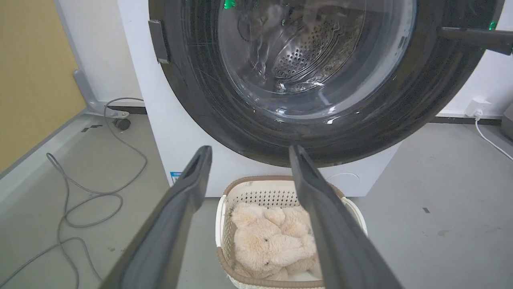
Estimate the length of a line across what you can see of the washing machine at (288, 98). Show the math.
True span ≈ 57.6 cm
Endpoints: (144, 98), (451, 98)
Span in pixels = 451 - 144 = 307 px
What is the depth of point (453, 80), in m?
0.323
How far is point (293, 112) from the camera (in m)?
0.438
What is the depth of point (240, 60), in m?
0.386
